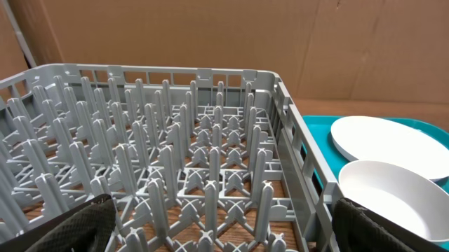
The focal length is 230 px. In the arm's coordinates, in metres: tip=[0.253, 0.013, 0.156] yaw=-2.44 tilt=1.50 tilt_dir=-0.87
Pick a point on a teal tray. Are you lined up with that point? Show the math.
Teal tray: at (318, 122)
Going straight down, the gripper lands: below the picture
Offset right in the picture ≈ 0.204 m
Offset up in the picture ≈ 0.354 m
Picture right, in the arm's axes = (cos(yaw), sin(yaw)) = (cos(-2.44), sin(-2.44)) = (-0.764, -0.645)
Picture up, in the arm's axes = (-sin(yaw), cos(yaw)) = (0.645, -0.764)
Move = offset right × picture right + offset up × picture up = 0.204 × (-0.764, -0.645) + 0.354 × (0.645, -0.764) = (0.072, -0.402) m
New position = tip + move = (0.253, 0.013) + (0.072, -0.402) = (0.325, -0.389) m
Distance to move = √(0.072² + (-0.402)²) = 0.408 m
Lined up (within 0.02 m)? 0.408 ≥ 0.02, so no
